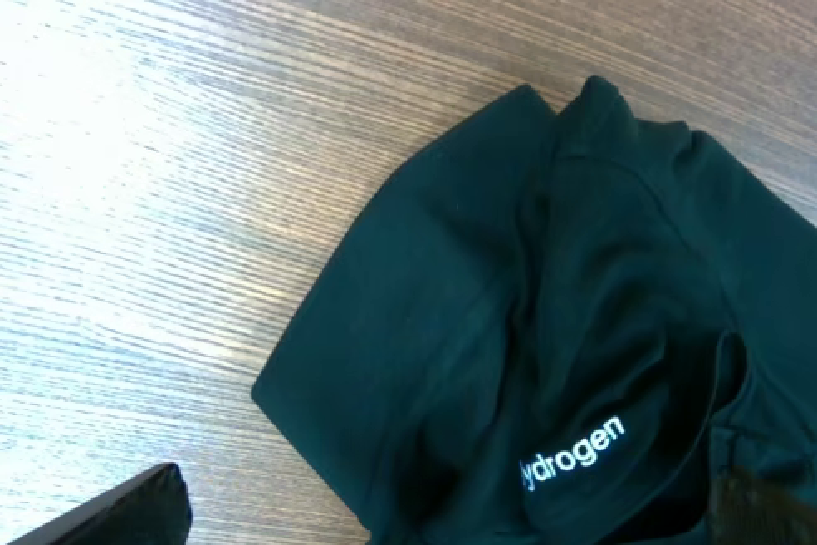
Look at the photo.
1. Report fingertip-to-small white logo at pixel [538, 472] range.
142 millimetres
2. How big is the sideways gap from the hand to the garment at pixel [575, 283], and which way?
right by 51 millimetres
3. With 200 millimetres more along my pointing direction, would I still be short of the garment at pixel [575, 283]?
nope
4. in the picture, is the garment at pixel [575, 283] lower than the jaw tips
nope
